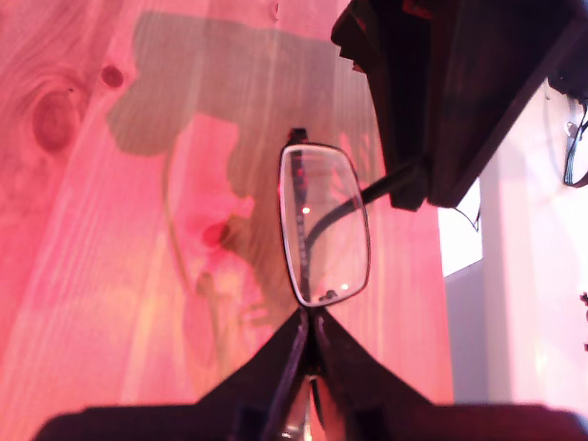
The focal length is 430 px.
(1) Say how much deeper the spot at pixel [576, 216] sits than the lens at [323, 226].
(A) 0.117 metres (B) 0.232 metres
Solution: B
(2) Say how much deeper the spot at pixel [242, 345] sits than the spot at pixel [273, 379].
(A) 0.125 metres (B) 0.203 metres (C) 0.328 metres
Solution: A
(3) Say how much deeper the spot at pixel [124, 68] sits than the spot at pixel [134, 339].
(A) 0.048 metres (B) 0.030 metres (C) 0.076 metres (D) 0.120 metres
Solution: A
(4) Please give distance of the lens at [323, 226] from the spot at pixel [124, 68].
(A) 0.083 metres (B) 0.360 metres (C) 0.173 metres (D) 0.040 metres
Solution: C
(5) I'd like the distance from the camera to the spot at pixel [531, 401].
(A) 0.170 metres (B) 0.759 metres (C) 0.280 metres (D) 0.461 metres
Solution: C
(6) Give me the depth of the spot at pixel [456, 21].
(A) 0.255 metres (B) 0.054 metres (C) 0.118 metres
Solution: C
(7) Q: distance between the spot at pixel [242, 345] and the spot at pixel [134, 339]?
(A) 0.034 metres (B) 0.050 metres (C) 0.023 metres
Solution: B
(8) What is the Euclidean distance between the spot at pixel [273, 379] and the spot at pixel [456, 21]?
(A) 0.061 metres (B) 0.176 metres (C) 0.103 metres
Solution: C
